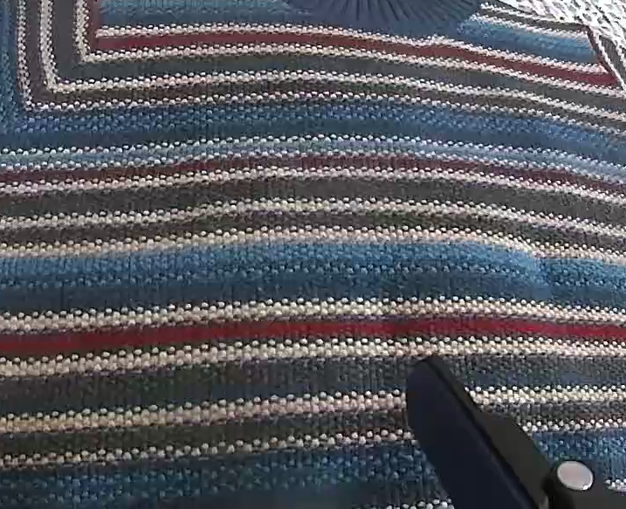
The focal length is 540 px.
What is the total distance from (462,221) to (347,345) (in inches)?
3.92

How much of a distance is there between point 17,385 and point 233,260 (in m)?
0.118

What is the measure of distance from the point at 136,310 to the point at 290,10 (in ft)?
0.786

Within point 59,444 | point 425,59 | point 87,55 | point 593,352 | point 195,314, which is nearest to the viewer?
point 59,444

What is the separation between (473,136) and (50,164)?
0.257 meters

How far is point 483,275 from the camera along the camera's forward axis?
27.7 cm

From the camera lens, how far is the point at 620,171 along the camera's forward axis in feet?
1.114

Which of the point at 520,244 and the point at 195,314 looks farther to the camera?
the point at 520,244

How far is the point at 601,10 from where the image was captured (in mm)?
465

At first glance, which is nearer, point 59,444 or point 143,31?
point 59,444

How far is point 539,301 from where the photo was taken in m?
0.279

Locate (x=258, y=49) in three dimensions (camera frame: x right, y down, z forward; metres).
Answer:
(-0.032, -0.133, 0.330)

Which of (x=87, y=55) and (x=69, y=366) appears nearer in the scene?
(x=69, y=366)

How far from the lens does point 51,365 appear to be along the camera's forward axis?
21.6 cm

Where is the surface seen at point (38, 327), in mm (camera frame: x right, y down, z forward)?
(-124, 36, 222)

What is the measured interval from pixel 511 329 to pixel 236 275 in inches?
5.70

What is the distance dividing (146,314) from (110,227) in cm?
5.1

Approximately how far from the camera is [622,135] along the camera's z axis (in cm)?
35.7

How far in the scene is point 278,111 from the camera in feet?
1.011

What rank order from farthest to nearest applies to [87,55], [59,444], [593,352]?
[87,55] → [593,352] → [59,444]

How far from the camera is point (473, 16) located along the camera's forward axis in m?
0.390

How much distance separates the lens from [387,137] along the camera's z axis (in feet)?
1.026

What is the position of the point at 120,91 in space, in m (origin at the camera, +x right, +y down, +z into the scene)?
(-0.114, -0.099, 0.297)
